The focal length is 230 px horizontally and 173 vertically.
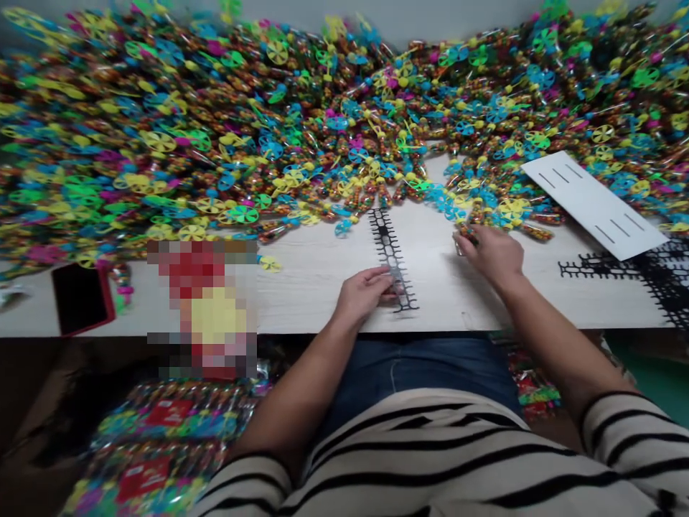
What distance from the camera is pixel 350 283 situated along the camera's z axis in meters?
0.343

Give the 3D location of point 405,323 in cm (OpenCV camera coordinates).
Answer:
(10.1, 14.3, 37.0)

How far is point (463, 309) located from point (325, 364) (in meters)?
0.236

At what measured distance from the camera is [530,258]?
1.194 feet

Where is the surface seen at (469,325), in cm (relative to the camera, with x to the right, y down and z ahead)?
(20.6, 14.8, 34.5)

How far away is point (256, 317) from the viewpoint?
476mm

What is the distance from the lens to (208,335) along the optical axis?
1.519 feet

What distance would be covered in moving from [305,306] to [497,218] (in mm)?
425

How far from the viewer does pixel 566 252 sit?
35.1cm

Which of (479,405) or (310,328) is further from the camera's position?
(310,328)

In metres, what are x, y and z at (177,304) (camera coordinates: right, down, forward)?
(-0.262, 0.099, 0.454)

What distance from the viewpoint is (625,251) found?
30.2cm

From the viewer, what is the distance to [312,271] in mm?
446

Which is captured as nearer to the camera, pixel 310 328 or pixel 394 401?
pixel 394 401

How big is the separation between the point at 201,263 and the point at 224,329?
254mm

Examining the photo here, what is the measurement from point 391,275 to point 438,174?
1.052 feet

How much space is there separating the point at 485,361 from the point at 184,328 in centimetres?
51.6

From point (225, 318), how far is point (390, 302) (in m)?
0.300

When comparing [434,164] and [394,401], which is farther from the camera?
[434,164]

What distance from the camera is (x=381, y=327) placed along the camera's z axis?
0.376 metres

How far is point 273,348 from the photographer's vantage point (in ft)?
2.369
